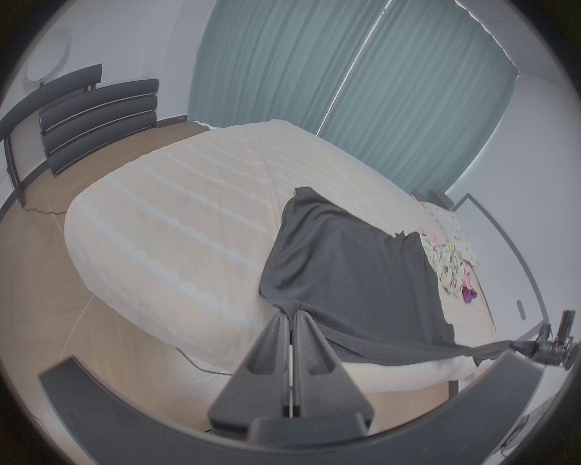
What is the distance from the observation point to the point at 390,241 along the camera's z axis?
0.455 metres

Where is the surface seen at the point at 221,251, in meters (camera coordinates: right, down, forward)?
(-0.104, 0.028, 0.229)

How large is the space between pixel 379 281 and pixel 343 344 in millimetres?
176

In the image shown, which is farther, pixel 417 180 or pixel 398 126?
pixel 417 180

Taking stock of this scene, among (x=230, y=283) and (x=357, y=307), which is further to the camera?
(x=357, y=307)

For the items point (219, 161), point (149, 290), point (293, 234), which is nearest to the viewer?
point (149, 290)

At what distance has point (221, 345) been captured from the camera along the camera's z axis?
0.164 m

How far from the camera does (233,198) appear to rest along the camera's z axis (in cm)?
31.6

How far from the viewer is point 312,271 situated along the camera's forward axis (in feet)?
0.872

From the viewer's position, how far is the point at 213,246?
22.9cm

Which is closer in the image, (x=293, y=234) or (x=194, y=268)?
(x=194, y=268)

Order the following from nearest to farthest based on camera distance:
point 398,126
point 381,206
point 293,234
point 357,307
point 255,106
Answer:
point 357,307 < point 293,234 < point 381,206 < point 398,126 < point 255,106

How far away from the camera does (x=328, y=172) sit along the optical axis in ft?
2.112

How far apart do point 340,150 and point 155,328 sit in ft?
4.591

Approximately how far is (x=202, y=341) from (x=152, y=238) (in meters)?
0.163

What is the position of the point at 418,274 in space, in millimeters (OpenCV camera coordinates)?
(399, 129, 396)

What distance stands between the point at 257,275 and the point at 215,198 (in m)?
0.179

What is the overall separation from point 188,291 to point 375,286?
0.330 m

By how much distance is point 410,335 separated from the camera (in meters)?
0.227

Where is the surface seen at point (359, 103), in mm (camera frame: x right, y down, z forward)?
(660, -1217, 1151)

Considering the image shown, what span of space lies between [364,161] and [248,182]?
1590 millimetres

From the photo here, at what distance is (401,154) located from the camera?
1.353 m

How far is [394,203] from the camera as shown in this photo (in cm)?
80.4
